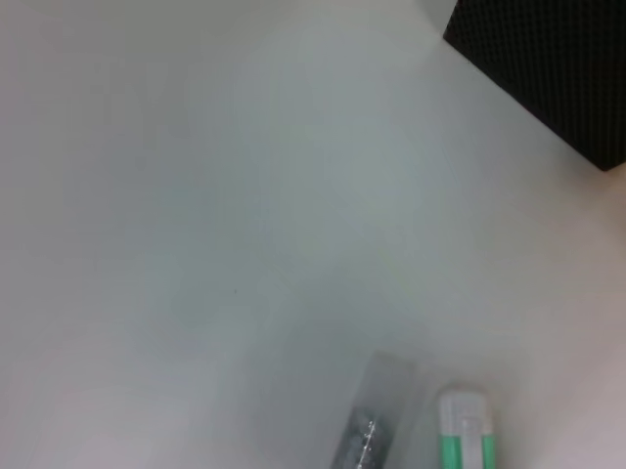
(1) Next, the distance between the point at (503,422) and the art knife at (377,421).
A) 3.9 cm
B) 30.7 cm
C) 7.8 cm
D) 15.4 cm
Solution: A) 3.9 cm
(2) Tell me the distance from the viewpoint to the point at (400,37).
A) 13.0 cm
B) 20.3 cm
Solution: B) 20.3 cm
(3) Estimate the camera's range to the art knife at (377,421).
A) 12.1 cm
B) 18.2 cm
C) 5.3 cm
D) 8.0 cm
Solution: B) 18.2 cm
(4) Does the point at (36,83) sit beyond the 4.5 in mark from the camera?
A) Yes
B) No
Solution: A) Yes
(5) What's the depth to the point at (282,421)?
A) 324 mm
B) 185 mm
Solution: B) 185 mm
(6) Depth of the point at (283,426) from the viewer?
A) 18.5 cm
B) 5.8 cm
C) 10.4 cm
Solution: A) 18.5 cm
